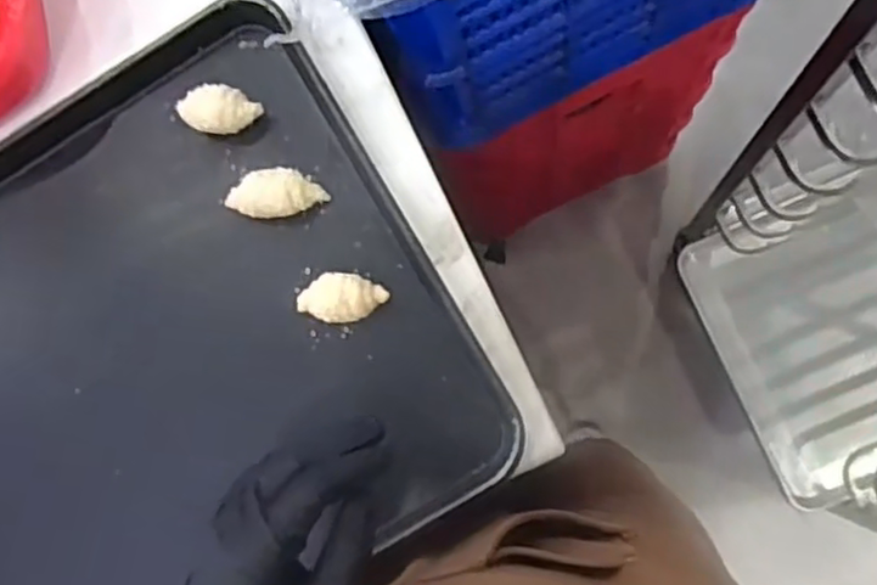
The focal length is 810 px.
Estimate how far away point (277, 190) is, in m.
0.572
